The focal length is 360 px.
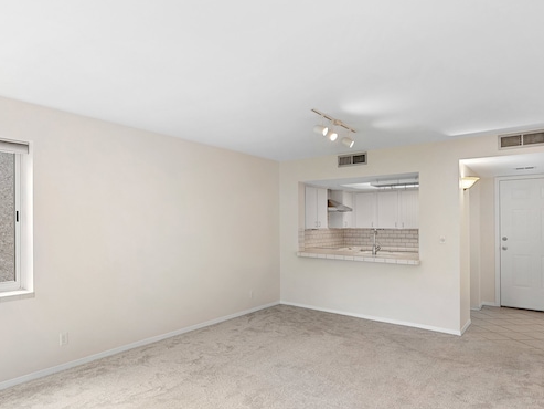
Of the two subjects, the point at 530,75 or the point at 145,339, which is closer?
the point at 530,75

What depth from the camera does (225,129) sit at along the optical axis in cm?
432

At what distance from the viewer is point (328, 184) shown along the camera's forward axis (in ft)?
21.0

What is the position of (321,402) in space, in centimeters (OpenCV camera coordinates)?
(39, 158, 284)

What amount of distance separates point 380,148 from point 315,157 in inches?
42.3

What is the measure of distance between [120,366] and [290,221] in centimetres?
365

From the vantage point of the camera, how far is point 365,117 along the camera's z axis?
12.7 feet

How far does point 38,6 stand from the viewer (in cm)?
185

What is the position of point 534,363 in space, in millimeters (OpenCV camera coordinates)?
(2668, 1622, 3773)

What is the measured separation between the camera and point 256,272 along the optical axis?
5869mm

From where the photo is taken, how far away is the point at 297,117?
383 cm

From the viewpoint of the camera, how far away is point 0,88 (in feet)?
9.54

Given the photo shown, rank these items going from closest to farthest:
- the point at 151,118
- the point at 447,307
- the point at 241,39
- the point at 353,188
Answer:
the point at 241,39
the point at 151,118
the point at 447,307
the point at 353,188

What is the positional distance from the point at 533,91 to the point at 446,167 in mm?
1827

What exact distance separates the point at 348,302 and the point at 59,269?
161 inches

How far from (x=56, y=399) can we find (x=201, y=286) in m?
2.30

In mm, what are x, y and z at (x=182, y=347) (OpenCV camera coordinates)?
(-1028, 1641, 4021)

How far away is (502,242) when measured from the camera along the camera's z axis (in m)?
6.36

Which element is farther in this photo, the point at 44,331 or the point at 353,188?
the point at 353,188

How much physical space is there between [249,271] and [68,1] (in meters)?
4.49

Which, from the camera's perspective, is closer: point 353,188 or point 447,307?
point 447,307

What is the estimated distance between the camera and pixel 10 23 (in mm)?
1999

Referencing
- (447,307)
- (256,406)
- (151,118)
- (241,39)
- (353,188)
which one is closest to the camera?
(241,39)
